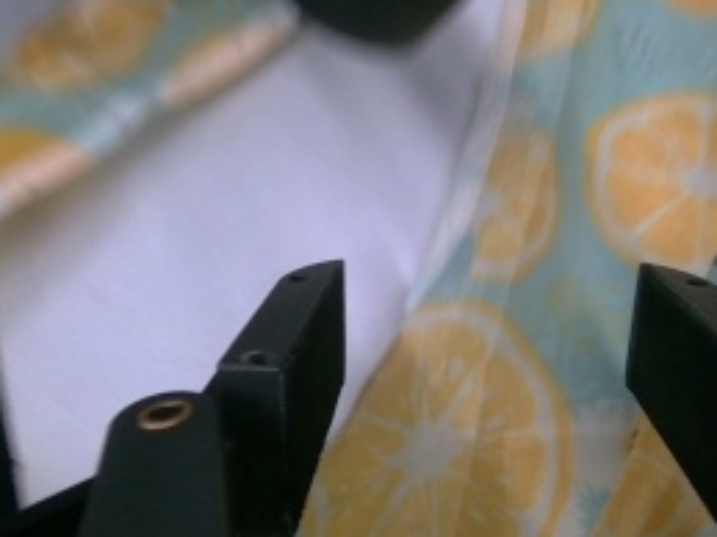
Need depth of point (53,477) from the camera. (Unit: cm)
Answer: 11.8 cm
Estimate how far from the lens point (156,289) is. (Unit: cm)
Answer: 13.6 cm
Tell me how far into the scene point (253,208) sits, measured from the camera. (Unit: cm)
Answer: 13.9 cm
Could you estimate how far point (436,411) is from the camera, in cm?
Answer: 11.1 cm
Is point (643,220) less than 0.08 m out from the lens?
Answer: no
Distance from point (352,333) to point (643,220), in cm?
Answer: 6.3 cm
